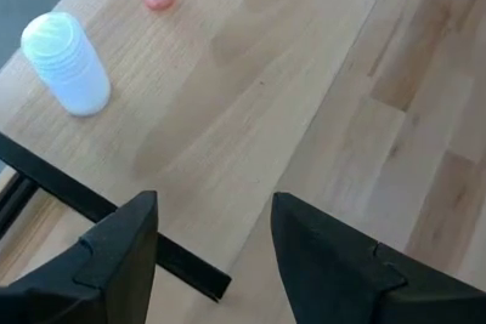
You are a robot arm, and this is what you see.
(1) From the viewpoint of someone looking back toward the camera, is the white bottle at x=57, y=49 on their right or left?
Solution: right
(2) If the gripper sweeps from the far left of the camera view to the far right, does it pass the white bottle at x=57, y=49 before or after passing its current position?
Solution: before
